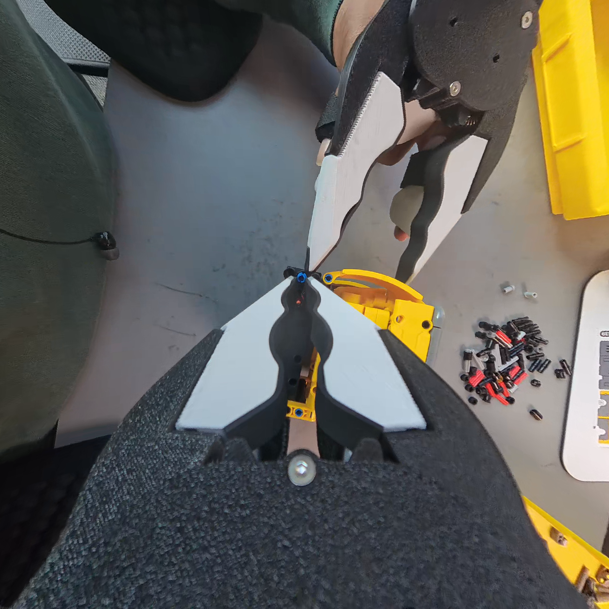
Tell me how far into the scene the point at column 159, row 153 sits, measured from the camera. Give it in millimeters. about 225 millimeters
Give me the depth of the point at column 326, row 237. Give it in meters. about 0.146 meters
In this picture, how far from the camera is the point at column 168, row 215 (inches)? about 9.0 inches
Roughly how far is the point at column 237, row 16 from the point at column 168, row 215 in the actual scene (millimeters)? about 170 millimeters
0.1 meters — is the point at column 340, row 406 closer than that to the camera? yes
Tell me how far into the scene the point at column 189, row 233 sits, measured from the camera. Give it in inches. about 9.1 inches
